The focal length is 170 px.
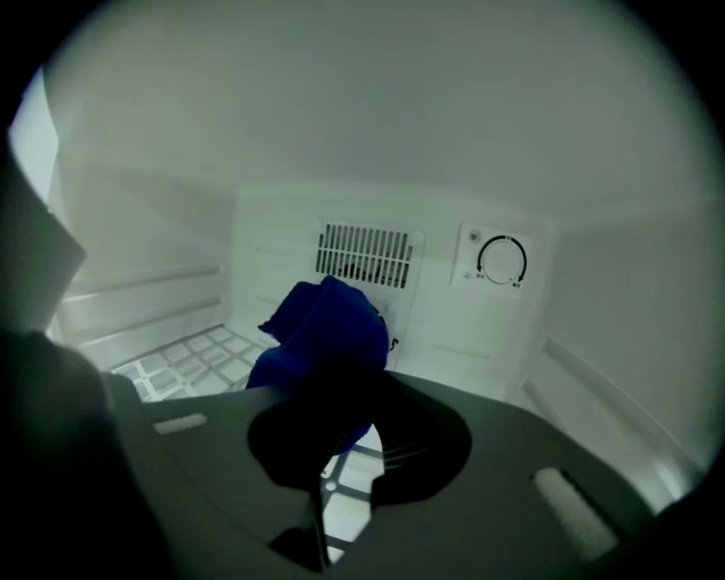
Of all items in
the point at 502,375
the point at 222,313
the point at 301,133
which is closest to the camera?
the point at 301,133

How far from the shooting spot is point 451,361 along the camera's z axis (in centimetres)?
14.3

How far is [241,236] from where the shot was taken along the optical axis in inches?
6.91

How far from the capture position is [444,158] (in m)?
0.096

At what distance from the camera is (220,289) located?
0.181 m

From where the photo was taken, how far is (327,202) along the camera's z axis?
0.145 m

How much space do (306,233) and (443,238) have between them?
12.4 centimetres

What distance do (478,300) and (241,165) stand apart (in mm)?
253

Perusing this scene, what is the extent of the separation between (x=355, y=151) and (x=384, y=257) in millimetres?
88

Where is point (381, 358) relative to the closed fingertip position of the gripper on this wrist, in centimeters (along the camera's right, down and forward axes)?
(1.6, -0.9, -0.8)

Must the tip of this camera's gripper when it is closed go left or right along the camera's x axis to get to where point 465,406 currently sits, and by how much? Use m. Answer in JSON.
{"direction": "right", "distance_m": 0.045}

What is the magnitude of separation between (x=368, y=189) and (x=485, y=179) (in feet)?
0.299

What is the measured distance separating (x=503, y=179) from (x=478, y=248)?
0.056m

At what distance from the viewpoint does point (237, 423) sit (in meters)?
0.037

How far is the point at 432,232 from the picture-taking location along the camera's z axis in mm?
130

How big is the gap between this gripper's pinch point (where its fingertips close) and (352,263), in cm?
8.6

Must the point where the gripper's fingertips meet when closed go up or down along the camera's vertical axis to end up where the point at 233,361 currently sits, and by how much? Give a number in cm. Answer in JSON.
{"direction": "down", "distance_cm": 2.6}

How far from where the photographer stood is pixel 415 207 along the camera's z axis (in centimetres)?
12.8

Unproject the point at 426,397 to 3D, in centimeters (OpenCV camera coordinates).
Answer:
(2.6, 4.7, 6.4)

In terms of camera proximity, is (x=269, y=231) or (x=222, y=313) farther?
(x=222, y=313)

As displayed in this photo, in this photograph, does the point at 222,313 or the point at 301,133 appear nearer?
the point at 301,133

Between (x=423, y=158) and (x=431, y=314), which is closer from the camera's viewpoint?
(x=423, y=158)

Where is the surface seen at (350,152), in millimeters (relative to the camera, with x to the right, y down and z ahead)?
(-12, -102, 111)

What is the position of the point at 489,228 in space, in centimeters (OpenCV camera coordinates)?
(9.9, -4.7, 11.6)

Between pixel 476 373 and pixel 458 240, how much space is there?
12.5 centimetres

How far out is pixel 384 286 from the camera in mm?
148

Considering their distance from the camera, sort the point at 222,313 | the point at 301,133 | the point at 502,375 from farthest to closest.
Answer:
the point at 222,313 > the point at 502,375 > the point at 301,133
